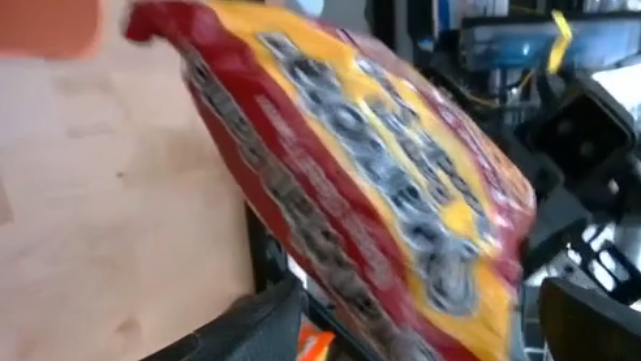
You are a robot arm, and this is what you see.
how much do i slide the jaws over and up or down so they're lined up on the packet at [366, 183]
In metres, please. left 0.014 m, up 0.029 m
